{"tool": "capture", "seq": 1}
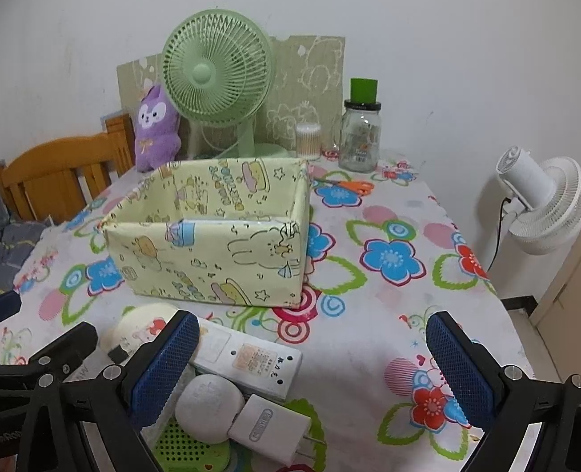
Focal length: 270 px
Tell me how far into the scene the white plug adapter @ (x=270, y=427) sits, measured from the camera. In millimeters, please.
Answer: 149
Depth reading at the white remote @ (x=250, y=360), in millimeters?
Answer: 197
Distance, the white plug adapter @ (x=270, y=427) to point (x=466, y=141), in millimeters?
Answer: 755
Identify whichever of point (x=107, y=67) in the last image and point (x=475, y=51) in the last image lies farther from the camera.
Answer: point (x=107, y=67) in the last image
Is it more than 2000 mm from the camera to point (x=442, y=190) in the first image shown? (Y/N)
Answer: N.
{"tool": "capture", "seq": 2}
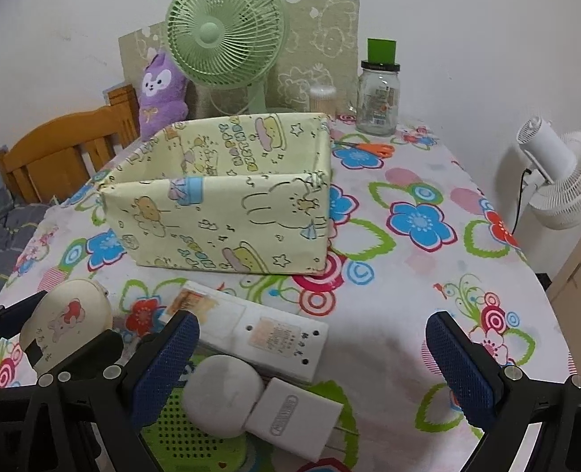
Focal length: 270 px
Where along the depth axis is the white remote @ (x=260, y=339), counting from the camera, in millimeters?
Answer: 173
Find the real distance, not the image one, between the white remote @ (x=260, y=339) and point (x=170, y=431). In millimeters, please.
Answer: 93
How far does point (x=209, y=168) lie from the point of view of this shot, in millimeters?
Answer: 333
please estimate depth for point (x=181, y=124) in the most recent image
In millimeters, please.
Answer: 300
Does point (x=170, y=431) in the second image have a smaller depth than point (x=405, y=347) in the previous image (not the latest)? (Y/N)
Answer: Y.
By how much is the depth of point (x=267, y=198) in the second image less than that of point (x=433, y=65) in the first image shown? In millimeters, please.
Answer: 313
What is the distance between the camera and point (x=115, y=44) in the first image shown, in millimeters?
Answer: 489
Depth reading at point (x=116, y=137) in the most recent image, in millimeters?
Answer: 657
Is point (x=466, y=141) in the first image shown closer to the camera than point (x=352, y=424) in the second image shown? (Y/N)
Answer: N.
